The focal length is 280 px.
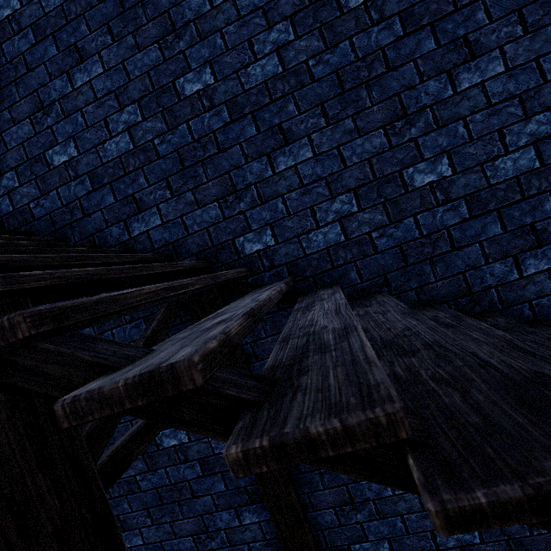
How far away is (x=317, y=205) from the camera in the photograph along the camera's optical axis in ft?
7.67

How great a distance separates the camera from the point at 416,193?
7.23 ft

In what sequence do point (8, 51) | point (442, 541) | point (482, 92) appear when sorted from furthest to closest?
point (8, 51) → point (442, 541) → point (482, 92)

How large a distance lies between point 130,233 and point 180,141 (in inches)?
38.6

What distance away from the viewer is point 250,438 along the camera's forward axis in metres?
0.53

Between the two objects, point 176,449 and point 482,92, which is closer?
point 482,92

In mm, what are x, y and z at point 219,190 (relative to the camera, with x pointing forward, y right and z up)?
(2469, -505, 760)

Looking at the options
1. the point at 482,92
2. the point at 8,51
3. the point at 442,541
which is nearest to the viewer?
the point at 482,92

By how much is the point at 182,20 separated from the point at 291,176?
1671mm

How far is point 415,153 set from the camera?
7.16 feet

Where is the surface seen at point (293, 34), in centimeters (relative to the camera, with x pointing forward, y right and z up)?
(226, 14, 198)

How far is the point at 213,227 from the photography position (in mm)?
2504

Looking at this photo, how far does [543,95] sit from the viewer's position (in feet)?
6.60

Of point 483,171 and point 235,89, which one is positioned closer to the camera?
point 483,171

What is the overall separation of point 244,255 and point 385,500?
251cm

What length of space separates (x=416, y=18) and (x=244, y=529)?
4700mm

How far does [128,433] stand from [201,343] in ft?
4.36

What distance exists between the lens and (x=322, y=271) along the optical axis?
238 cm

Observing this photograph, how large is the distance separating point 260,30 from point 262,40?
0.08 meters

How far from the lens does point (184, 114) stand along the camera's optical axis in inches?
97.0

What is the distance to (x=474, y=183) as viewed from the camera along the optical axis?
2.13m

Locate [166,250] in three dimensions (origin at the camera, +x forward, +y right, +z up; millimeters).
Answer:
(2598, -1027, 239)

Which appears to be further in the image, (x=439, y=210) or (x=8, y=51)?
(x=8, y=51)
